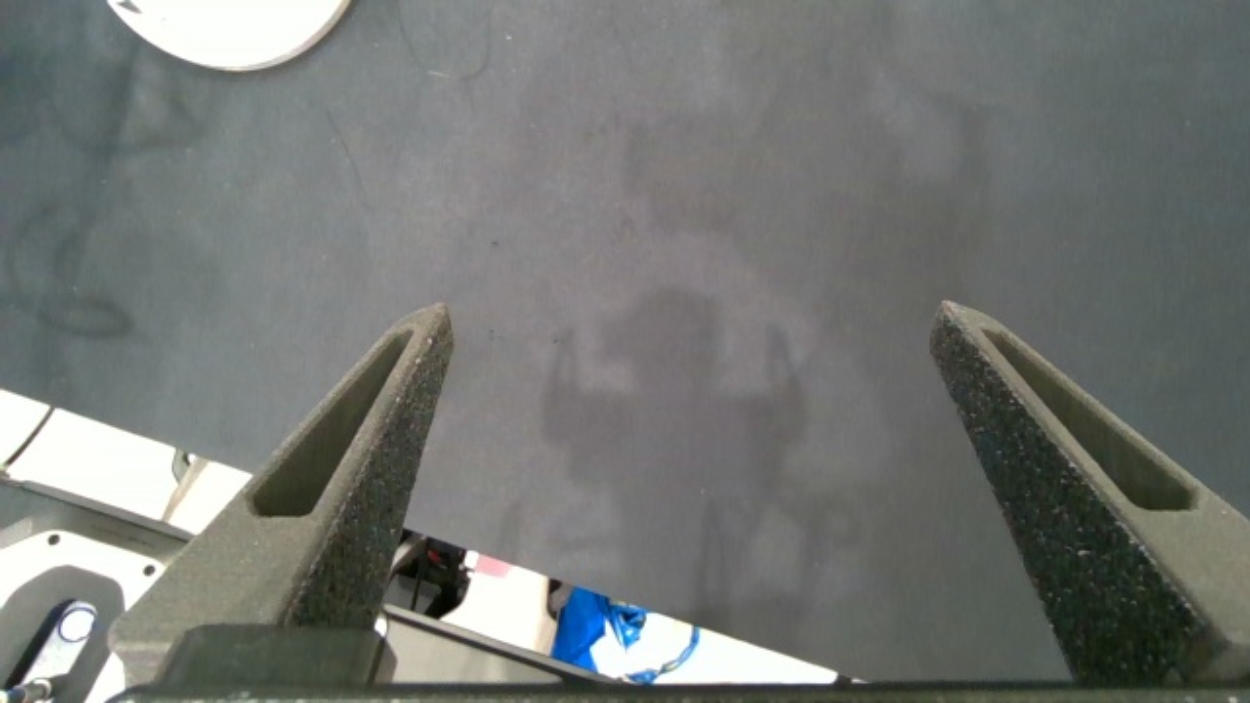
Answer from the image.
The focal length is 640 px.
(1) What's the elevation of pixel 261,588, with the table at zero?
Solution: 258mm
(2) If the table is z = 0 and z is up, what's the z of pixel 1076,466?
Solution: 238mm
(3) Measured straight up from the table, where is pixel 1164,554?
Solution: 250mm
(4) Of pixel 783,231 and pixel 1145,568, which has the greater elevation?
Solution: pixel 1145,568
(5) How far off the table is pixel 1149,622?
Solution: 251mm
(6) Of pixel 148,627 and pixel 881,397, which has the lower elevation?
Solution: pixel 881,397
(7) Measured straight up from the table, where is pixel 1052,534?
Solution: 234mm
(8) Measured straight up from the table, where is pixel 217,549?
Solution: 254mm
